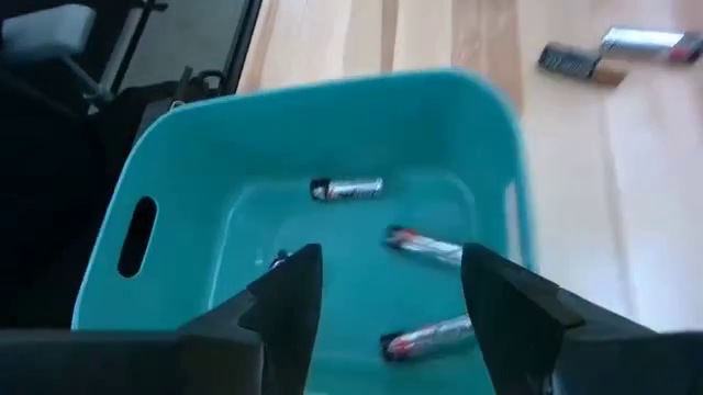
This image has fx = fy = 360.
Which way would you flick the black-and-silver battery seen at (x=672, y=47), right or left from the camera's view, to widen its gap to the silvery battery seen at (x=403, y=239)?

Right

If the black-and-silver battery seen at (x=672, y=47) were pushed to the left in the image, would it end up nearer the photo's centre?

Yes

